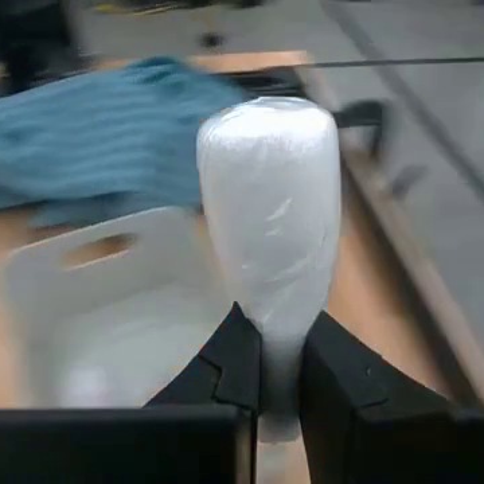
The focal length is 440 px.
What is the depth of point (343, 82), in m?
2.543
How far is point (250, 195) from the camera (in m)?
0.088
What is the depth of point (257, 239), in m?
0.090
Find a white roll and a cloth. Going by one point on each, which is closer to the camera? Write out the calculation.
White roll: at (266, 141), depth ≈ 8.5 cm
Cloth: at (78, 145), depth ≈ 37.7 cm
Depths: 8.5 < 37.7
Answer: white roll
